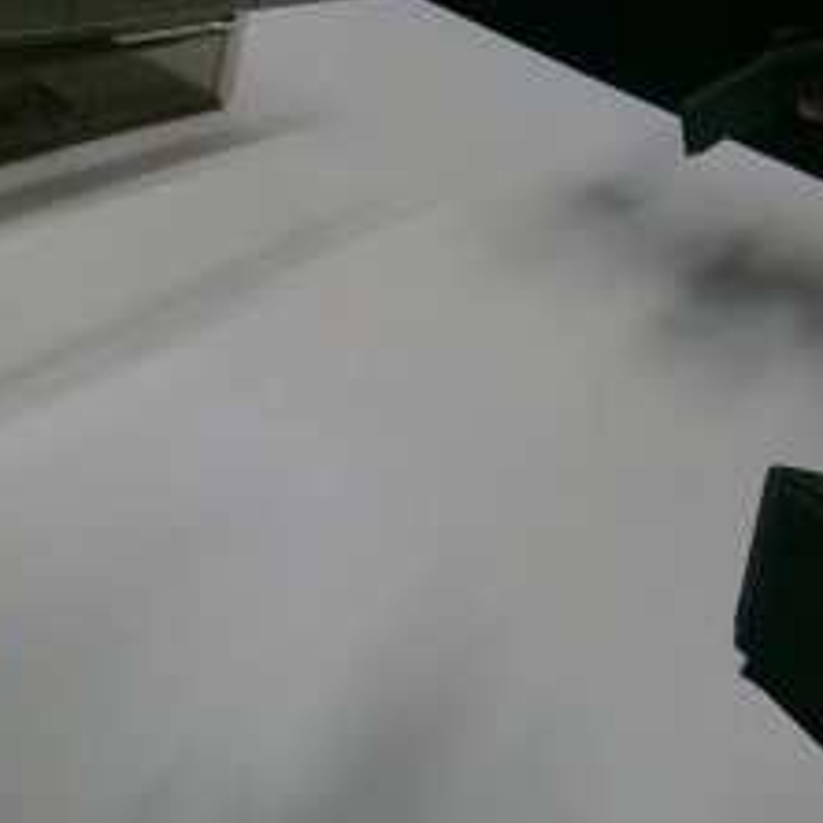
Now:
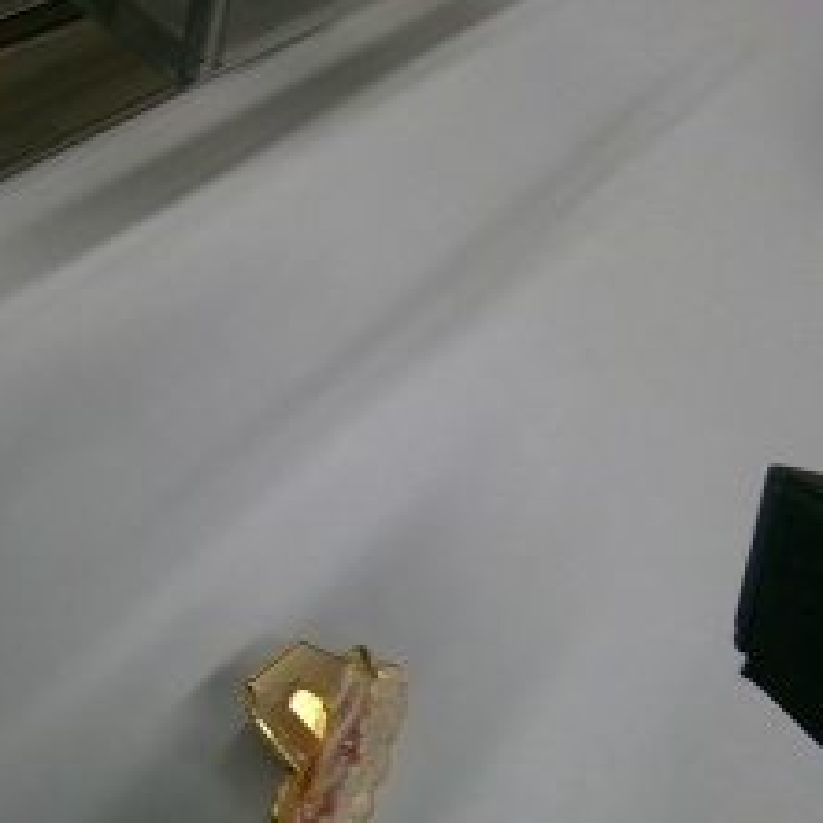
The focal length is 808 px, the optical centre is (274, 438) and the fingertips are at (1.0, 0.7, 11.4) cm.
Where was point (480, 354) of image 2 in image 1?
[140, 384]
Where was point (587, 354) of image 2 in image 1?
[251, 388]
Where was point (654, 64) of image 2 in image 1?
[364, 189]
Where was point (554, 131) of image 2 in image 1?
[260, 229]
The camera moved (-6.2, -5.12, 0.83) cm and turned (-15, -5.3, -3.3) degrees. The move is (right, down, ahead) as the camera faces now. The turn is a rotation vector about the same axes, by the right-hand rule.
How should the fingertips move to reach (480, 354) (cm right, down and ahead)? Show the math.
Same point in image 1: (140, 384)
Lens distortion: small
Without the rotation = (140, 384) rotated by (15, 5.3, 3.3) degrees = (221, 158)
Shift in x = 221 - 480 = -259 px
Pixels from centre = 221 - 274 = -53 px
Depth = (focal length * move right - pixels from centre * move ahead) / shift = (808 * (-6.2) - (-53) * 0.83) / (-259) = (-5009.6 - (-43.99)) / (-259) = -4965.61 / (-259) = 19.2 cm
Right of the camera = (x - centre x) * depth / focal length = (480 - 274) * 19.2 / 808 = 4.9 cm
Down from the camera = (y - centre y) * depth / focal length = (354 - 438) * 19.2 / 808 = -2.0 cm
Offset = (right, down, depth) - fingertips = (4.9, -2.0, 19.2) - (1.0, 0.7, 11.4) = (3.9, -2.7, 7.8) cm
If I closed now, would that point be between the fingertips? no
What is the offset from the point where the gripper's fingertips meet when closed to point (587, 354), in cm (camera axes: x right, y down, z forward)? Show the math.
Same point in image 1: (251, 388)
Lens distortion: small
Without the rotation = (251, 388) rotated by (15, 5.3, 3.3) degrees = (336, 168)
Shift in x = 336 - 587 = -251 px
Pixels from centre = 336 - 274 = 62 px
Depth = (focal length * move right - pixels from centre * move ahead) / shift = (808 * (-6.2) - 62 * 0.83) / (-251) = (-5009.6 - 51.46) / (-251) = -5061.06 / (-251) = 20.2 cm
Right of the camera = (x - centre x) * depth / focal length = (587 - 274) * 20.2 / 808 = 7.8 cm
Down from the camera = (y - centre y) * depth / focal length = (354 - 438) * 20.2 / 808 = -2.1 cm
Offset = (right, down, depth) - fingertips = (7.8, -2.1, 20.2) - (1.0, 0.7, 11.4) = (6.8, -2.8, 8.8) cm
If I closed now, would that point be between the fingertips? no
